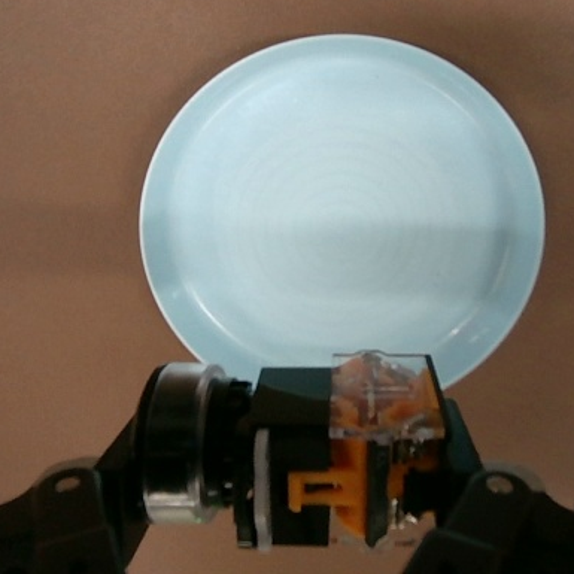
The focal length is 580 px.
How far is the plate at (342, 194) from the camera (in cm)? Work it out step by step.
Actual span ≈ 18.2 cm
Opposite edges: (142, 204), (543, 213)
Span in pixels = sqrt((543 - 142)^2 + (213 - 204)^2) = 401 px
Distance = focal length * actual span / span in pixels = 580 * 18.2 / 401 = 26.3 cm
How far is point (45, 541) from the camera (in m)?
0.088
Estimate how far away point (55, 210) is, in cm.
28.0
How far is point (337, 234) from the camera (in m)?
0.278
